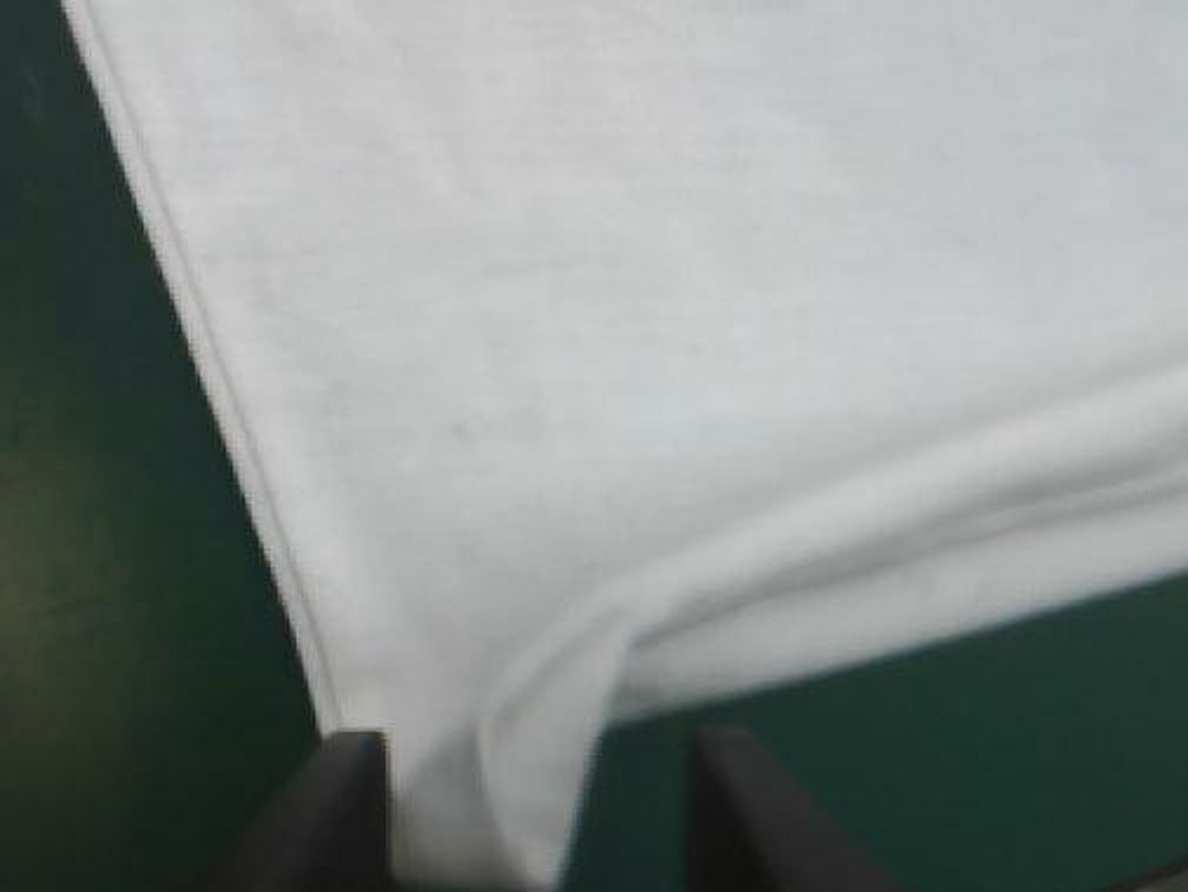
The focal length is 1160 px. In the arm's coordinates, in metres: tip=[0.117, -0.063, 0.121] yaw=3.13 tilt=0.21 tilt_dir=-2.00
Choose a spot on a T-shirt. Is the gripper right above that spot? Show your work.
T-shirt: pixel (688, 309)
Where the gripper would land: (522, 688)
Offset right in the picture ≈ 0.025 m
Offset up in the picture ≈ 0.050 m
Picture right, in the arm's axes = (cos(yaw), sin(yaw)) = (cos(3.13), sin(3.13)) = (-1.000, 0.012)
Picture up, in the arm's axes = (-sin(yaw), cos(yaw)) = (-0.012, -1.000)
Move = offset right × picture right + offset up × picture up = 0.025 × (-1.000, 0.012) + 0.050 × (-0.012, -1.000) = (-0.026, -0.050) m
New position = tip + move = (0.117, -0.063) + (-0.026, -0.050) = (0.091, -0.113) m
Distance to move = √((-0.026)² + (-0.050)²) = 0.056 m
Lined up (within 0.02 m)? 0.056 ≥ 0.02, so no
